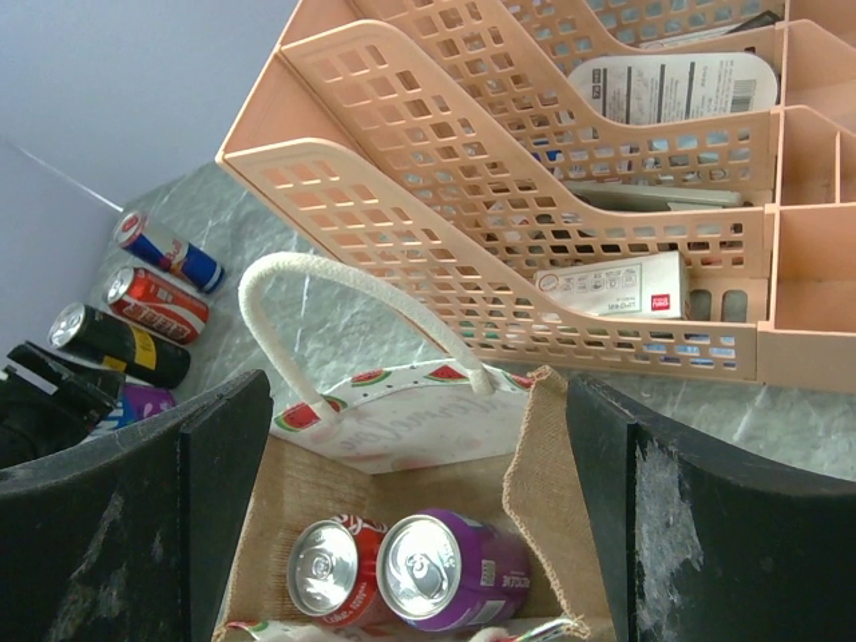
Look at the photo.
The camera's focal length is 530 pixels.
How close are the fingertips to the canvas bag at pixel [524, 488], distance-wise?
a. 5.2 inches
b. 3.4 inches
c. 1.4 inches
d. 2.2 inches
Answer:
a
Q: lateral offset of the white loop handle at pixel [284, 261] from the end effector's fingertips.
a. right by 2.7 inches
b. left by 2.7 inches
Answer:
b
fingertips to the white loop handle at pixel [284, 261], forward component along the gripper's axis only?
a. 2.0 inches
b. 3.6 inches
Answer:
b
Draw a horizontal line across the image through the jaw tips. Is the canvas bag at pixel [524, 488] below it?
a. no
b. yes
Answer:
b
